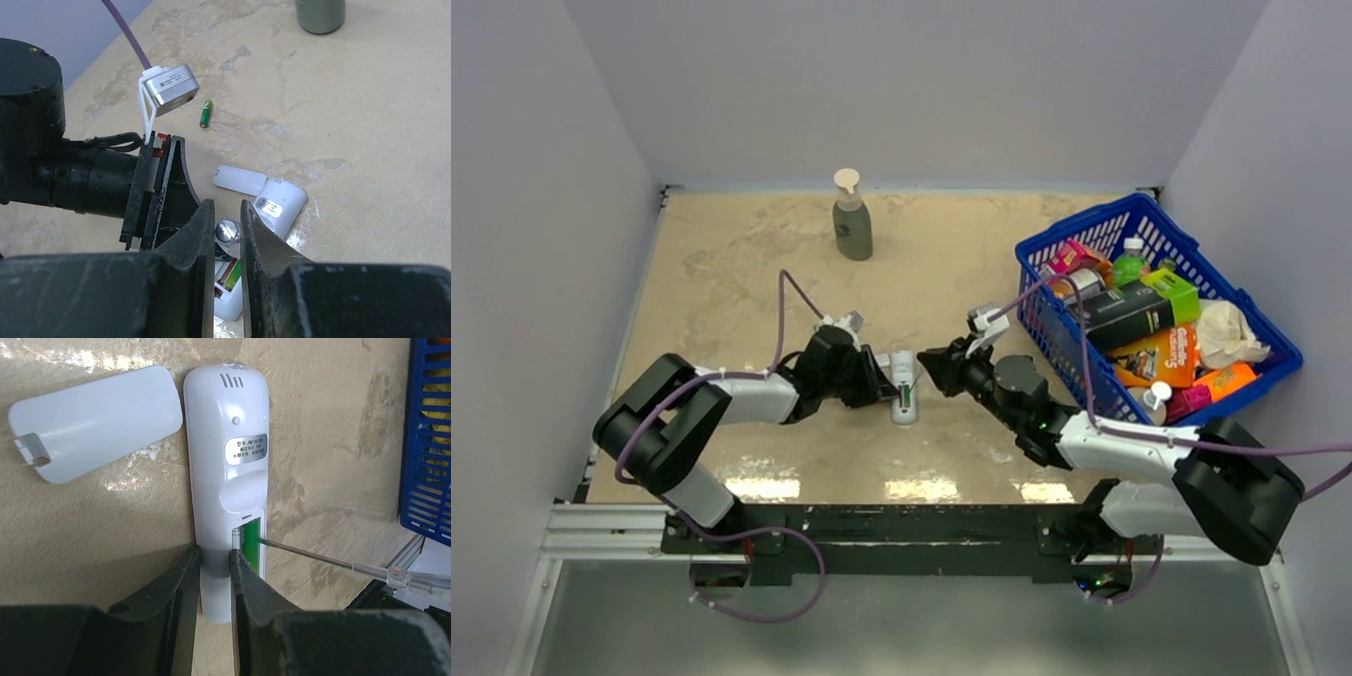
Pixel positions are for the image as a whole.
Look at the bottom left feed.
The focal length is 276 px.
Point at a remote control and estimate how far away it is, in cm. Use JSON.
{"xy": [227, 458], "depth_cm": 12.2}
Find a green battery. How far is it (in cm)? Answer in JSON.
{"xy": [253, 539], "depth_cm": 15.3}
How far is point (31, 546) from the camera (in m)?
0.096
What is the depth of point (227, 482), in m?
0.127
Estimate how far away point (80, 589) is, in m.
0.113
